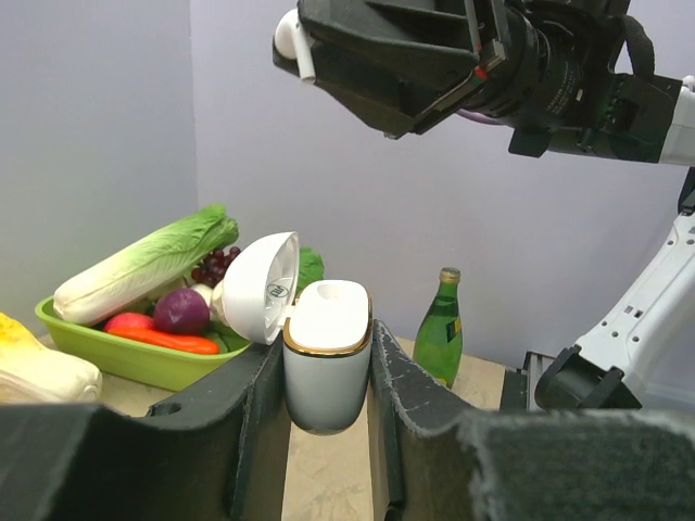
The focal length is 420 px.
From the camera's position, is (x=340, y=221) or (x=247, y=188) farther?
(x=247, y=188)

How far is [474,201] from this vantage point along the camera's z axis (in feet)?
2.335

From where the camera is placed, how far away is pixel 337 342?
103 millimetres

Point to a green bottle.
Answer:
[440, 326]

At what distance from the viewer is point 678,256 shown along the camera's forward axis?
0.427m

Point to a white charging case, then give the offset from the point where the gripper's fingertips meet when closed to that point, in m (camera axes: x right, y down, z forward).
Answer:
[326,358], offset (0.002, -0.002, -0.048)

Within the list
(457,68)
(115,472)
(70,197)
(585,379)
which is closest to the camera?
(115,472)

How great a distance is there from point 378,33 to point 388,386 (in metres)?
0.147

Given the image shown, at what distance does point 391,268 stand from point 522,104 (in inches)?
21.80

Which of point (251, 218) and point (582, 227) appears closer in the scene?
point (582, 227)

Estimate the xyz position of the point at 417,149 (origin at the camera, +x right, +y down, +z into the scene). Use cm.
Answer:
(10.8, -19.7, 72.5)

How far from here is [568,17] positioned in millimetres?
261

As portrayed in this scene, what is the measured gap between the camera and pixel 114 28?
69.0 centimetres

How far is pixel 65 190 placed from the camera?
0.661 m

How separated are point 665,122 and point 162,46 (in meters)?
0.818

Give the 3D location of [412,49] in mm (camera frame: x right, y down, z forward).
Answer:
(24, -90, 176)

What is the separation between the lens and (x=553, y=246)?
68.4 centimetres

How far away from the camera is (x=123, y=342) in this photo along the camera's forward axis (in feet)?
1.753

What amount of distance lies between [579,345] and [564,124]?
0.252 metres
